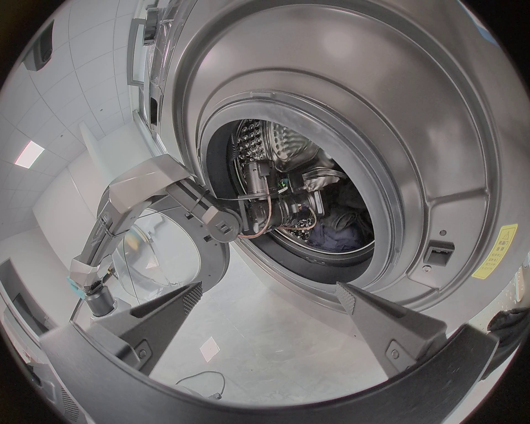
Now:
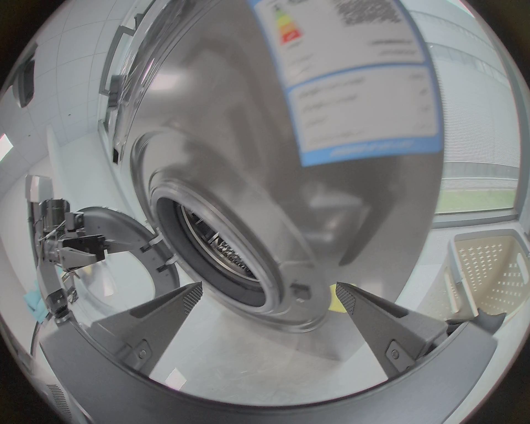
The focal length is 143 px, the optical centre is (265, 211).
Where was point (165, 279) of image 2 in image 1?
[213, 249]
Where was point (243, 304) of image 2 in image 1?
[309, 280]
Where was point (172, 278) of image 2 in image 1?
[221, 249]
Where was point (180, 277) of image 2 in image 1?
[231, 248]
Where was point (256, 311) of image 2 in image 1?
[329, 290]
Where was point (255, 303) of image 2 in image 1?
[326, 279]
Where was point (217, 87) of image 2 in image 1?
out of view
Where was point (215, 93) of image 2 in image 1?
out of view
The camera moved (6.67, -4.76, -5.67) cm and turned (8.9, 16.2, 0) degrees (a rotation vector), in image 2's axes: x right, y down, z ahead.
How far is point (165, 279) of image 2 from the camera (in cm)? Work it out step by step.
Same point in image 1: (213, 249)
Lens distortion: too large to triangulate
Depth ≈ 34.9 cm
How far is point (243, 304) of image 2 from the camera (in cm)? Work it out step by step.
Same point in image 1: (309, 280)
Lens distortion: too large to triangulate
Depth ≈ 29.8 cm
